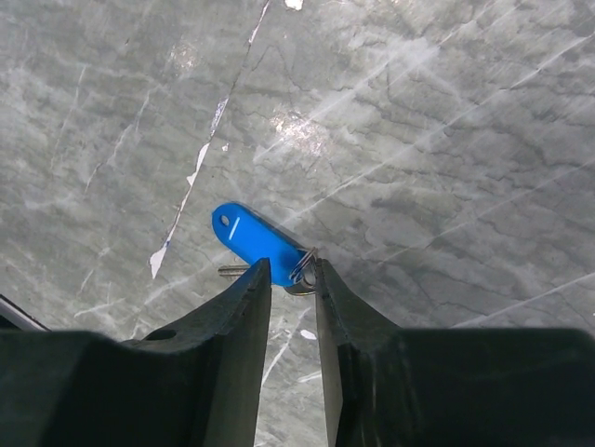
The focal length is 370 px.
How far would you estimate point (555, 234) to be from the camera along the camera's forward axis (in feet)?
0.42

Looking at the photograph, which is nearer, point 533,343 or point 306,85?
point 533,343

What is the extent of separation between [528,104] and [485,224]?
0.04 meters

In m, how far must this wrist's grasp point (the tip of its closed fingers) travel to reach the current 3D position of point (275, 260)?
0.01

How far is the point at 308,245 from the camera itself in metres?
0.16

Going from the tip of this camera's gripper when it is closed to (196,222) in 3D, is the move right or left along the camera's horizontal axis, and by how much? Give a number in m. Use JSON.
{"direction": "left", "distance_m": 0.046}

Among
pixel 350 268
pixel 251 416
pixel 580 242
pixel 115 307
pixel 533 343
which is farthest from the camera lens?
pixel 115 307

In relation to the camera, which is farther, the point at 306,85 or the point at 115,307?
the point at 115,307

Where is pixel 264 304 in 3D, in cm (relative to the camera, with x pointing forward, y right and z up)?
(13.2, -1.4, -3.0)

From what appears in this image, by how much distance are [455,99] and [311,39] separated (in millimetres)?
53

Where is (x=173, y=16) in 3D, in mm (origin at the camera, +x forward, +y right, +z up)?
(139, -50, 79)

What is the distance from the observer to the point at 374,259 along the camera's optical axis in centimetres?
15.3

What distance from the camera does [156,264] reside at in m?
0.19

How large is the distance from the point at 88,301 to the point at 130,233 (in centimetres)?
6.9

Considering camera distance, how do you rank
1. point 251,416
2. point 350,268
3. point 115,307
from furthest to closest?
point 115,307 > point 350,268 > point 251,416

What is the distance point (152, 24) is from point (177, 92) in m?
0.03

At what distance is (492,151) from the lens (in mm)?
123

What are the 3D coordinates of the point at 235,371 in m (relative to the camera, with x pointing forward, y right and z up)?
(0.083, -0.016, -0.034)

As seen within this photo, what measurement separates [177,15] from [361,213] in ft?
0.34

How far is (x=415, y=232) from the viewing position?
14.3cm

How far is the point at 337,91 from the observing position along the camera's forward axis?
131 millimetres

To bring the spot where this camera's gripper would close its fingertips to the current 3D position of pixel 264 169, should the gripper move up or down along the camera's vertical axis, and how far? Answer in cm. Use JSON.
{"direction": "up", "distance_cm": 4.0}

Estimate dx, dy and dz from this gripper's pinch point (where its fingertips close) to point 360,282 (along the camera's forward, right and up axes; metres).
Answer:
(0.010, 0.030, -0.008)

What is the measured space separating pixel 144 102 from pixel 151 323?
0.415ft

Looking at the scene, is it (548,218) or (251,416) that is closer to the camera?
(251,416)

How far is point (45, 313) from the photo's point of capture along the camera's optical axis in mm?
245

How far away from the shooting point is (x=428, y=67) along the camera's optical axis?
12.0cm
